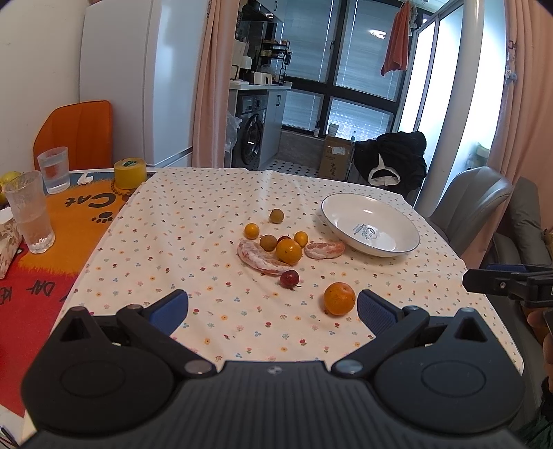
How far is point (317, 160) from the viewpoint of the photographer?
112.02 inches

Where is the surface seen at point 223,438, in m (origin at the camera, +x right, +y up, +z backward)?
(-0.009, -0.039, -0.036)

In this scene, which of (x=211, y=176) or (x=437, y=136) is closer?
(x=211, y=176)

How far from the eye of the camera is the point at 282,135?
112.23 inches

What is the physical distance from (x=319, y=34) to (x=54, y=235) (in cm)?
304.7

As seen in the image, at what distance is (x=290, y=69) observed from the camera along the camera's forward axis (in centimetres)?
252.6

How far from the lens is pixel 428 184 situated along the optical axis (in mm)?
1302

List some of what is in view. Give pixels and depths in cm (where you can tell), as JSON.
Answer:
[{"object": "empty white plate", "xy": [373, 215], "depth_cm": 53.4}, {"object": "dark red plum", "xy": [289, 279], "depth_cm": 33.5}, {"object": "yellow tape roll", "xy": [130, 172], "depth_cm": 49.5}, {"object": "grey chair", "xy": [474, 204]}]

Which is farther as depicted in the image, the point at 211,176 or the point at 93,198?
the point at 211,176

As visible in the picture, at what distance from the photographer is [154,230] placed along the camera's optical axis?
0.381 metres

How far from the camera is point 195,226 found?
425mm

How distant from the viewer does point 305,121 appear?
110.54 inches

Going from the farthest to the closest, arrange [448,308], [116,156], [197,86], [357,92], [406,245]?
[357,92] > [197,86] > [116,156] > [406,245] > [448,308]

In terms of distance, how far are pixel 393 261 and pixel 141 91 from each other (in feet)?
3.418

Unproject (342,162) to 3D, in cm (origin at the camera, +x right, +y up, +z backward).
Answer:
(70.5, 70.7, -253.5)

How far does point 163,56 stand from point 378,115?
2.451m

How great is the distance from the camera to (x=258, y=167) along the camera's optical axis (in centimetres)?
245.4

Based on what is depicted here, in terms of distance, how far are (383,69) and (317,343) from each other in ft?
8.015
